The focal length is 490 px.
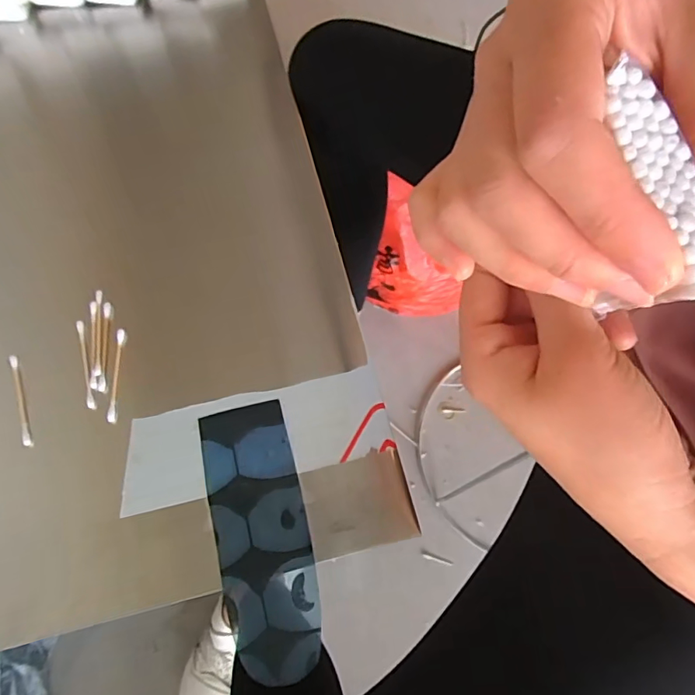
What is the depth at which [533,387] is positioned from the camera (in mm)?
180

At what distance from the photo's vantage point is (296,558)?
0.32 meters

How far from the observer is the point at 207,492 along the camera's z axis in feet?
1.10

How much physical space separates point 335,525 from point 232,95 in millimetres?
554

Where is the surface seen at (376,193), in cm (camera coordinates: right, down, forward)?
(3.3, -17.3, 55.4)

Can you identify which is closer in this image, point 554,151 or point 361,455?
point 554,151

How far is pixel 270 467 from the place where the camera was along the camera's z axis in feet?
1.13

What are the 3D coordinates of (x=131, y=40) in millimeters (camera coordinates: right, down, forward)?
(-241, -343, 550)

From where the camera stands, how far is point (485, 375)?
7.49 inches

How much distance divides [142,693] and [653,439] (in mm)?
803

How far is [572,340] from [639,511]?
62 millimetres

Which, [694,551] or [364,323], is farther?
[364,323]

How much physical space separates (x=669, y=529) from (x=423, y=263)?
580 millimetres

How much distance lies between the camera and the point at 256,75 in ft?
2.03

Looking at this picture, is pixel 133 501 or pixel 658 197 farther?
pixel 133 501

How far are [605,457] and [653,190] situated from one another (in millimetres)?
92

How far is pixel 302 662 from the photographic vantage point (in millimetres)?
302

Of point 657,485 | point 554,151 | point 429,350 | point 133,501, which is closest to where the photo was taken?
point 554,151

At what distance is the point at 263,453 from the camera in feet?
1.14

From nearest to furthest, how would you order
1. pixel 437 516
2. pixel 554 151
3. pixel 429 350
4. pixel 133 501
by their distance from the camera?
pixel 554 151 < pixel 133 501 < pixel 437 516 < pixel 429 350

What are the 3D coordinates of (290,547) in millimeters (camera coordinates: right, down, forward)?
(-38, 132, 323)

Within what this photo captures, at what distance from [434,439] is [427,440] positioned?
10mm

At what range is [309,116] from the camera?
51.4 cm
